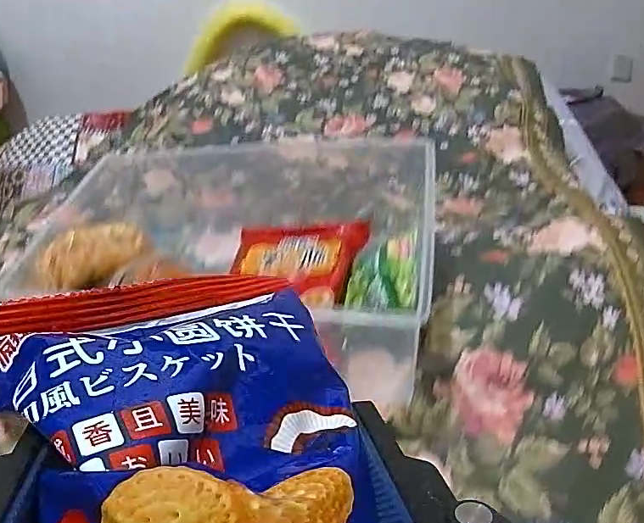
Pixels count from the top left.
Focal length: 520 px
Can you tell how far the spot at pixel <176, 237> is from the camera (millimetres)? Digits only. 419
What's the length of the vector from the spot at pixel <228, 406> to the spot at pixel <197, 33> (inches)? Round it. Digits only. 66
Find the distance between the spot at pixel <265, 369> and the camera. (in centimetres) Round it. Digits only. 11
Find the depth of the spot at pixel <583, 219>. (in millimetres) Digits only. 364
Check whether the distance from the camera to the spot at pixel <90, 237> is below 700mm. Yes
